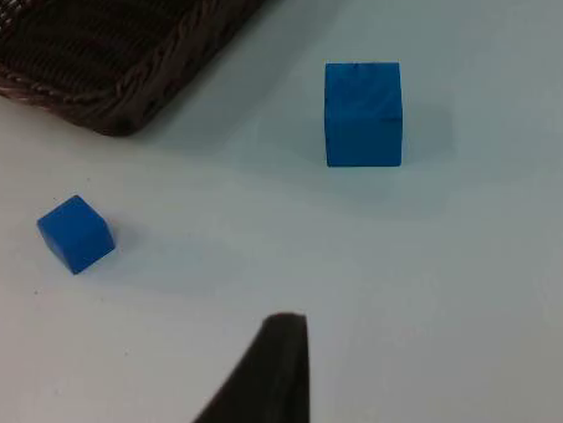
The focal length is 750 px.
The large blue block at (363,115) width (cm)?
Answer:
4.8
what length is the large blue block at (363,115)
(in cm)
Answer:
6.8
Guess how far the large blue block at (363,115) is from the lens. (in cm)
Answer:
46.8
